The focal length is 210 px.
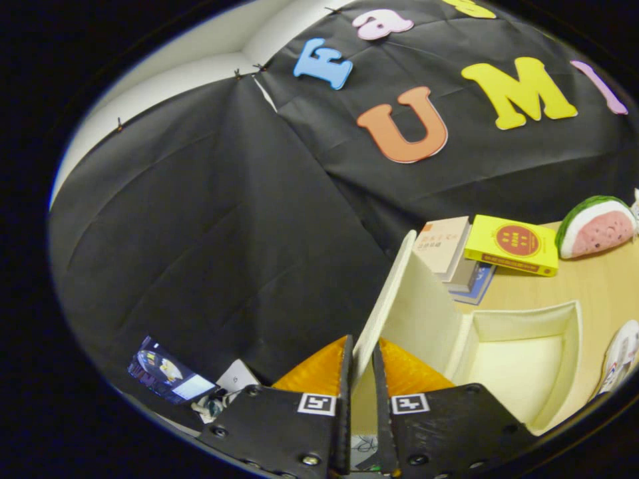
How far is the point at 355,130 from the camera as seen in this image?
2.500 ft

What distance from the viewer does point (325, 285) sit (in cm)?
87.7

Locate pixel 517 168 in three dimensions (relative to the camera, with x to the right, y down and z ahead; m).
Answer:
(0.643, -0.292, 0.447)

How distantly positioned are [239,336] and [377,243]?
31.74 inches

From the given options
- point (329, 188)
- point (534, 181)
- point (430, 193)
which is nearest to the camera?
point (534, 181)

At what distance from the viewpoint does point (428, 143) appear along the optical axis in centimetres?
62.2

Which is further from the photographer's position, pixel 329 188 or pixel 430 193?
pixel 329 188

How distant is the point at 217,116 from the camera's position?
70.1cm

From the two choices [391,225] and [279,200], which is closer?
[279,200]

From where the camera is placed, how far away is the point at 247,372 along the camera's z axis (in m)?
0.724

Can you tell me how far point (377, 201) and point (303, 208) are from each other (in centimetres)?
31.8

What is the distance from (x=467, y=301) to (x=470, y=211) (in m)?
0.435

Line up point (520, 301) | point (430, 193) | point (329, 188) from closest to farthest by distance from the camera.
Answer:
point (520, 301), point (430, 193), point (329, 188)

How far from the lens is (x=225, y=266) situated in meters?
0.726

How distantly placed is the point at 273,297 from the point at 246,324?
0.571ft

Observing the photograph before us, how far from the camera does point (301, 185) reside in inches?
34.09

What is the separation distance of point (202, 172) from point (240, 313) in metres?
0.617

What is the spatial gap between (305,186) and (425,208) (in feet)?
1.658

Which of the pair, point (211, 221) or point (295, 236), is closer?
point (211, 221)

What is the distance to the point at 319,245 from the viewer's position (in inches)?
34.68

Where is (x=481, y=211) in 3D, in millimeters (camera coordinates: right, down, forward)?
(600, -130, 633)

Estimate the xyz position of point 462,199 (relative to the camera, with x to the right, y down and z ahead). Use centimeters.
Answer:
(52.4, -17.8, 66.2)

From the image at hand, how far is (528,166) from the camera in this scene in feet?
1.353
